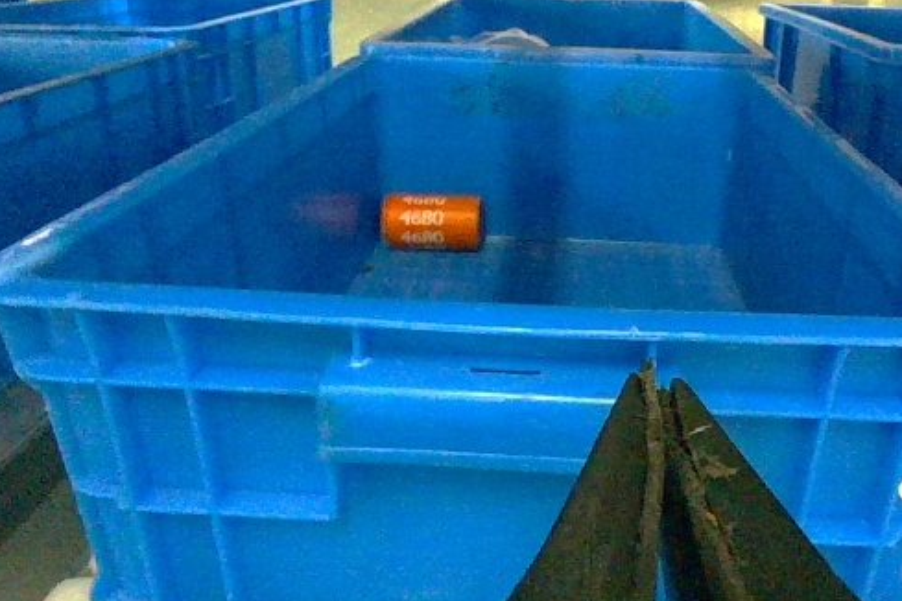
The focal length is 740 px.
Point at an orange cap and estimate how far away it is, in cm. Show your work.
Position in the image: (417, 222)
Opposite edges: (382, 222), (482, 222)
Size in the image = 482 - 382 = 100 px
Physical size: about 7.9 cm
Depth = focal length * physical size / size in the image = 740 * 7.9 / 100 = 58.5 cm
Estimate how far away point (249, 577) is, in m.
0.248
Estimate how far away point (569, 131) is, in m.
0.600
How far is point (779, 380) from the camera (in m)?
0.212
